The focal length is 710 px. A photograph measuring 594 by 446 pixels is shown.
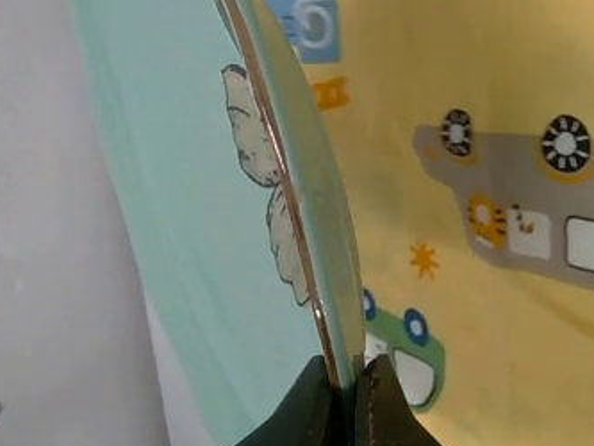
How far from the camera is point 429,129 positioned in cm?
27.3

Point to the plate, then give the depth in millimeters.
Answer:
(188, 200), 199 millimeters

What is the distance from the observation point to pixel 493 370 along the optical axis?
27.0 centimetres

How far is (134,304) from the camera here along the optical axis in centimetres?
76.6

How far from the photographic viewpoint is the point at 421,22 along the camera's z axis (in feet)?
0.87

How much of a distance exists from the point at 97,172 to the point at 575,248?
577 millimetres

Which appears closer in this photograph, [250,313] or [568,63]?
[250,313]

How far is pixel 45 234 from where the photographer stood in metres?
0.71

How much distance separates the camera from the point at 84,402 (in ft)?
2.50

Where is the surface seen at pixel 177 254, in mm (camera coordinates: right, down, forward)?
(-35, 10, 217)

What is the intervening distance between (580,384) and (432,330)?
0.08 m

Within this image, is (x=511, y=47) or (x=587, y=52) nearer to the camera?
(x=587, y=52)

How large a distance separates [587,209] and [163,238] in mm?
131

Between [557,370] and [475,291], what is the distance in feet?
0.15

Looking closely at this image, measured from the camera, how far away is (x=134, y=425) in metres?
0.80

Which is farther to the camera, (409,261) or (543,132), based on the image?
(409,261)

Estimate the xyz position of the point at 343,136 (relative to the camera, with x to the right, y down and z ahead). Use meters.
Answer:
(0.022, -0.040, 0.332)

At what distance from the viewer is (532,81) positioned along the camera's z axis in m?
0.22
